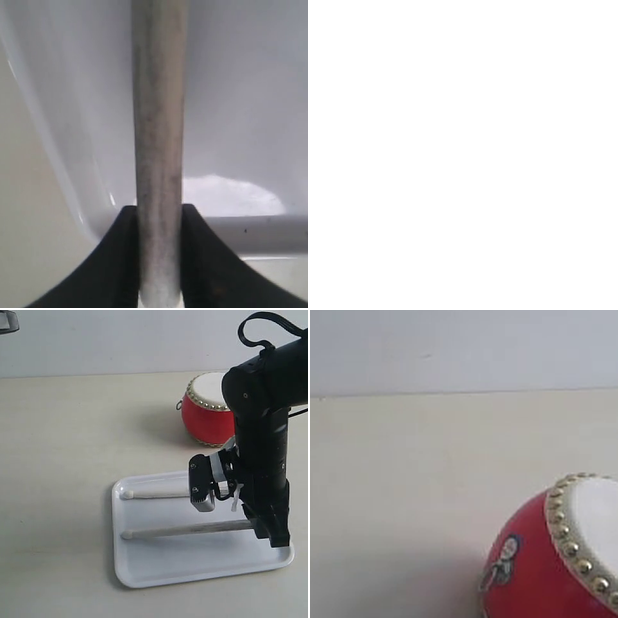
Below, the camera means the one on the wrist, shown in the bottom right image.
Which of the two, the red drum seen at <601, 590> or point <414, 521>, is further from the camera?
point <414, 521>

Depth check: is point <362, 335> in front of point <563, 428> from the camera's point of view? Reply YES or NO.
YES.

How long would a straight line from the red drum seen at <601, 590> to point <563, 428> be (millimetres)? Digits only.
332

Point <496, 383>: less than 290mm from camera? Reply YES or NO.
NO.

